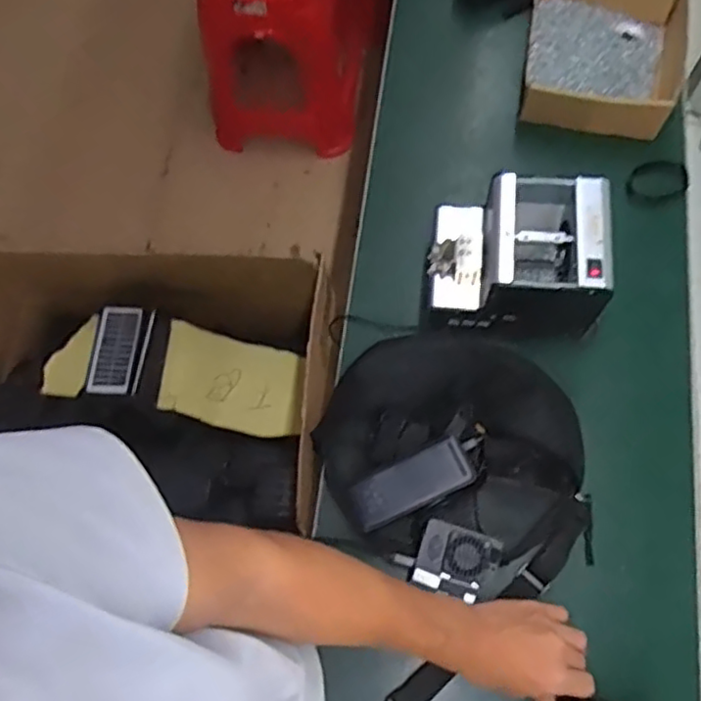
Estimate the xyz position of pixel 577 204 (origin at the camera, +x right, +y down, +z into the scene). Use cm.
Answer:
(22.5, -14.6, 65.5)

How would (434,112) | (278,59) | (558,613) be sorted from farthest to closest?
(278,59) > (434,112) > (558,613)

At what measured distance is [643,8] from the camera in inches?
33.61

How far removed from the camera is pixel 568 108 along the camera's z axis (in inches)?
32.11

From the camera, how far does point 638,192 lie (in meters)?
0.805

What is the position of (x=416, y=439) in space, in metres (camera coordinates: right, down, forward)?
(0.072, 0.097, 0.719)

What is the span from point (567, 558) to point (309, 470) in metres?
0.320

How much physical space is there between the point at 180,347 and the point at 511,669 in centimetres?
76.7

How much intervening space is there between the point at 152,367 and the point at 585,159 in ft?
2.255

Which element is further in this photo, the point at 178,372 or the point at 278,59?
the point at 278,59

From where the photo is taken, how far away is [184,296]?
1.095 m

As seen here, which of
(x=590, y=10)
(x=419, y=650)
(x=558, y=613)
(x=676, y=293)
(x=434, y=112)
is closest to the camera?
(x=419, y=650)

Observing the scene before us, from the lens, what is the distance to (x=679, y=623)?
0.655 meters

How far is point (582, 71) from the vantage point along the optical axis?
2.833 ft

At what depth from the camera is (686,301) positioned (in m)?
0.765

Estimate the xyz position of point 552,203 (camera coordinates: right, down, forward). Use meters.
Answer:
(0.214, -0.156, 0.696)

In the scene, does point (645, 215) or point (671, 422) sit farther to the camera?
point (645, 215)

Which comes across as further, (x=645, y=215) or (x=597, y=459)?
(x=645, y=215)

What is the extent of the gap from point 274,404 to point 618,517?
0.603m

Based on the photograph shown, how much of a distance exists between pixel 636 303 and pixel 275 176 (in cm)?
123.3

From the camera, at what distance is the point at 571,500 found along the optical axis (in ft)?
2.262

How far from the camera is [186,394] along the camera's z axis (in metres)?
1.102

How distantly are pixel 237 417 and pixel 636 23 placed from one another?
825mm
